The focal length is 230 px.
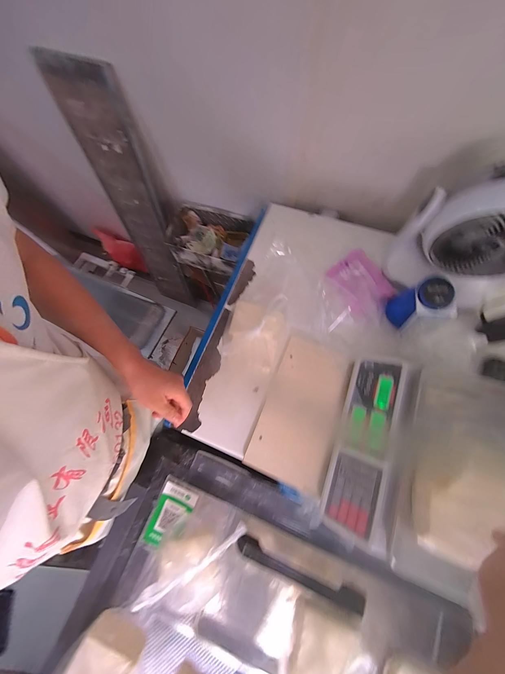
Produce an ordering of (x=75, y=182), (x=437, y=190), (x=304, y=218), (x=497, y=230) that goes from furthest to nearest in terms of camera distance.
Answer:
(x=75, y=182) > (x=304, y=218) > (x=437, y=190) > (x=497, y=230)

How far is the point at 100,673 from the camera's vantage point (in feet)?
1.348

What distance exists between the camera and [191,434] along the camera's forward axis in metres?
0.529

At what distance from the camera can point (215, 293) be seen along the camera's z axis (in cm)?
140.0

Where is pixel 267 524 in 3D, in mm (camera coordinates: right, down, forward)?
(34, 413, 508)

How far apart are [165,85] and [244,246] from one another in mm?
480

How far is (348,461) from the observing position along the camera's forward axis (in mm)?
432

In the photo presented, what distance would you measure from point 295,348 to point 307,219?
0.407 meters

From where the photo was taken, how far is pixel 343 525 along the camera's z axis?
15.85 inches

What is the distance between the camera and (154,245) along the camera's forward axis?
3.729 ft

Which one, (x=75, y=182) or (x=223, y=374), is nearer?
(x=223, y=374)

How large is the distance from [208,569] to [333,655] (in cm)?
24.3

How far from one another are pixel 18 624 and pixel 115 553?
2.431 feet

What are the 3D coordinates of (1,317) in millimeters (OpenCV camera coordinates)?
(-204, -16, 187)

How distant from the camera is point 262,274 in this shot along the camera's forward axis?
2.058 ft

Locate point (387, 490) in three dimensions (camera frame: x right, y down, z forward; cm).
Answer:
(22.5, 25.6, 38.4)

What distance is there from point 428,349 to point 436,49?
451mm

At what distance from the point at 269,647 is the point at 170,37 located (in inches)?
57.49

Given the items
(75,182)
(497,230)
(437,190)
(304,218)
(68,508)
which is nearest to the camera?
(68,508)

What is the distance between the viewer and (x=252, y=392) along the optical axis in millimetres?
534

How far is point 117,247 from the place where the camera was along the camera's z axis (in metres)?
1.418

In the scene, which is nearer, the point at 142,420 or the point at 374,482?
the point at 374,482

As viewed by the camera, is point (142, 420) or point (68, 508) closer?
point (68, 508)
